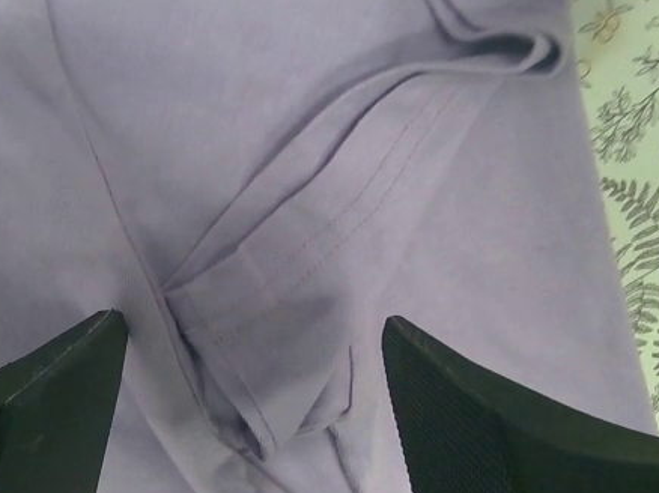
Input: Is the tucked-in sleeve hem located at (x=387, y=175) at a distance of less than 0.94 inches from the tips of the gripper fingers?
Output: no
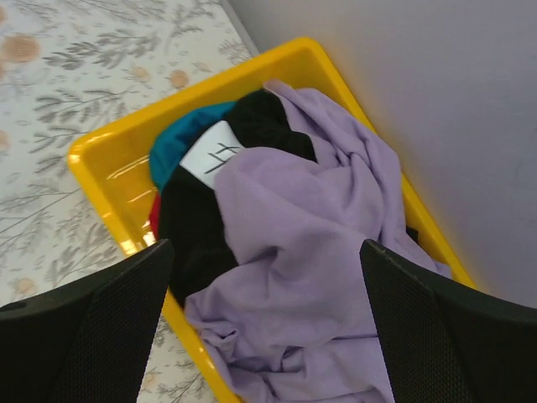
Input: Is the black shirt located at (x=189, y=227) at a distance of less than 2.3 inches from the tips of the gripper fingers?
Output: no
